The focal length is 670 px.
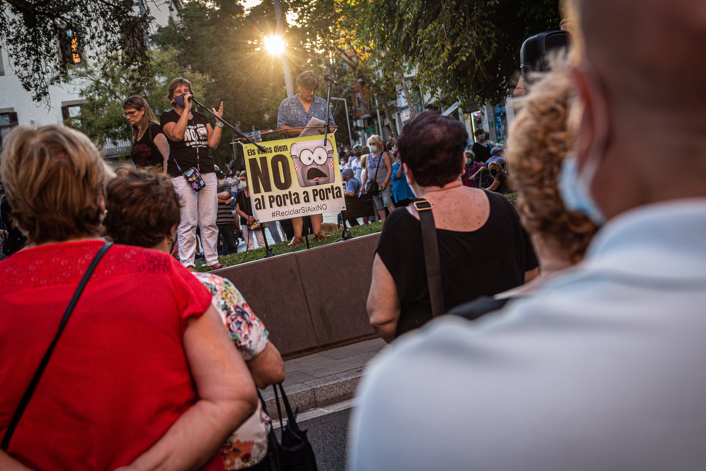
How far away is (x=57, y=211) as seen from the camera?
1879mm

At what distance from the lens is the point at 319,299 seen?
7127 millimetres

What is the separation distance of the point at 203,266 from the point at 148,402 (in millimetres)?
6383

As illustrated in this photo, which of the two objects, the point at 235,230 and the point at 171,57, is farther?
the point at 171,57

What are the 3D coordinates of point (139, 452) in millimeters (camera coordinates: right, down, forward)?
(-568, 577, 1782)

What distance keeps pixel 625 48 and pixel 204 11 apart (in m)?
45.7

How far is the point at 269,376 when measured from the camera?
2.31 metres

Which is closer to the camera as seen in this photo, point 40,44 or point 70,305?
point 70,305

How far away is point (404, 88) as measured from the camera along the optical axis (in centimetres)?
2553

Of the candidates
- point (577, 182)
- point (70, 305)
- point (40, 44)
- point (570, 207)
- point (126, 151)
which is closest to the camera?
point (577, 182)

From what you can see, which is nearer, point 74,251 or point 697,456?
point 697,456

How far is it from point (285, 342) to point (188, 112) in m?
2.74

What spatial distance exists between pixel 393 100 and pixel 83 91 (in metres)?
26.3

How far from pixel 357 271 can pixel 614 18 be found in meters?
6.62

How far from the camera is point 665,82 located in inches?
24.7

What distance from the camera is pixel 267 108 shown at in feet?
140

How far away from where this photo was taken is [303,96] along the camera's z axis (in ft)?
28.2

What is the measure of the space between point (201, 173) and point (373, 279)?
5.30m

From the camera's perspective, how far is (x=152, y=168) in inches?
106

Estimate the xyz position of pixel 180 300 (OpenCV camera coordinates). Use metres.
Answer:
(-0.48, 0.18, 1.88)

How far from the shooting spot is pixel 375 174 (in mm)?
14460

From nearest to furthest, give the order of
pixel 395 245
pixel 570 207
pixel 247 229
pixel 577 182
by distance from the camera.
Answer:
1. pixel 577 182
2. pixel 570 207
3. pixel 395 245
4. pixel 247 229

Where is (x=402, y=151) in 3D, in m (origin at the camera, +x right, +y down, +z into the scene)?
(0.22, -0.37, 2.99)
